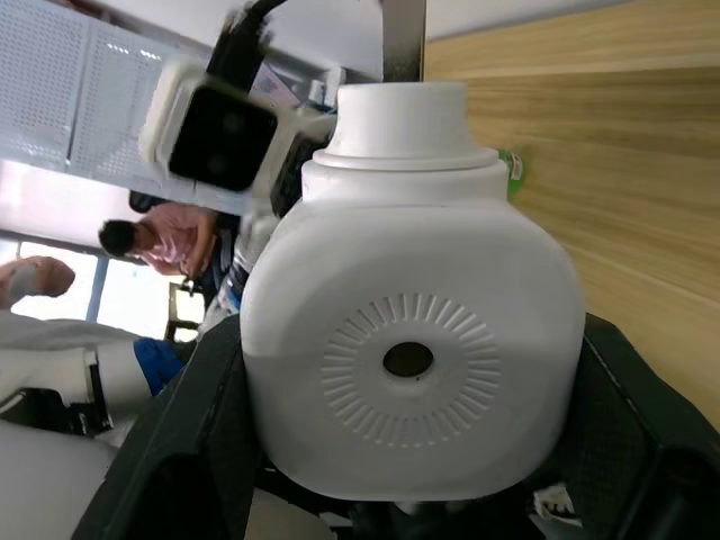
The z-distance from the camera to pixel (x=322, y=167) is 7.5 cm.
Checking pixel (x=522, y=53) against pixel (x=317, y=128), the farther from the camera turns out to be pixel (x=522, y=53).
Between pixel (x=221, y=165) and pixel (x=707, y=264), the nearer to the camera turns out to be pixel (x=221, y=165).
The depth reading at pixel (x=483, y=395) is 7.5 cm.
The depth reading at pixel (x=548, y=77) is 40.2 cm.
